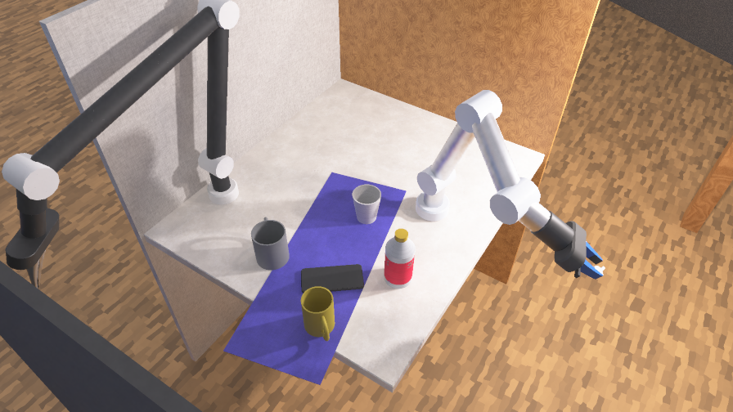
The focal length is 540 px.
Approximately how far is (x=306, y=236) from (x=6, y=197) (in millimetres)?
1759

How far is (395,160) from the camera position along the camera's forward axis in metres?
1.59

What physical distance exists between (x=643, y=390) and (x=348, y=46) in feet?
4.93

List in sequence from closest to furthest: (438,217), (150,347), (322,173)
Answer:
(438,217) → (322,173) → (150,347)

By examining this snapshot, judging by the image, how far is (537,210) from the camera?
1.05 metres

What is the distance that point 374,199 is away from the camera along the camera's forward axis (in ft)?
4.63

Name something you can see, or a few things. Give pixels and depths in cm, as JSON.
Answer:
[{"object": "mug", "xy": [318, 303], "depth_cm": 119.9}, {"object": "phone", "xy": [333, 278], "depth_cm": 127.7}, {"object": "bottle", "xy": [399, 260], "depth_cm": 119.3}]

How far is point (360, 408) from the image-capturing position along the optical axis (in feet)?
5.67

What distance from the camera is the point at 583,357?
1860 millimetres

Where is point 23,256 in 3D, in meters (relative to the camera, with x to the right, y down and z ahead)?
(-0.619, 0.091, 0.970)

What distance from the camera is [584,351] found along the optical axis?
73.93 inches

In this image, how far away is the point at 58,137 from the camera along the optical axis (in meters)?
0.96

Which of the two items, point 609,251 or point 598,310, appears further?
point 609,251

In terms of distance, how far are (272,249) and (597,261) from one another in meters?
0.71

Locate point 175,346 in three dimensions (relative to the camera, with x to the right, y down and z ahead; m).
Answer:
(-0.667, 0.490, 1.878)

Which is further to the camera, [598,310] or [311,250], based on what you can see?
[598,310]

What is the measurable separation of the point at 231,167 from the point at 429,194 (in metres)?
0.52

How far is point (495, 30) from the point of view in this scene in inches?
57.61
